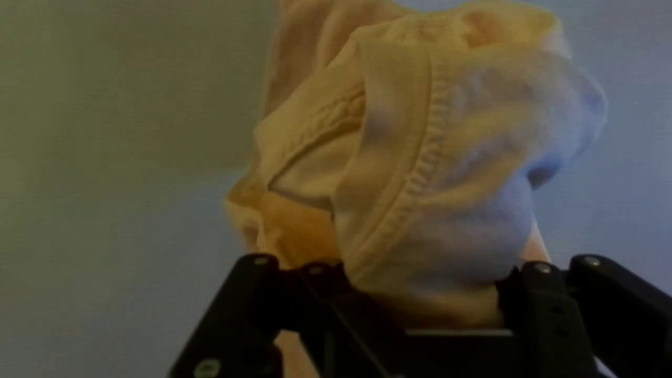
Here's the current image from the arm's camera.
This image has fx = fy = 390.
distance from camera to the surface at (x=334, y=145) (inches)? 4.3
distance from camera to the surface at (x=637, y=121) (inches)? 10.3
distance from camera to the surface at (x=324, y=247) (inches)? 5.7
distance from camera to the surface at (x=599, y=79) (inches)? 9.9
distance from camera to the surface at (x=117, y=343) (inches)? 11.1
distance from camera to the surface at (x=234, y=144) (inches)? 9.6
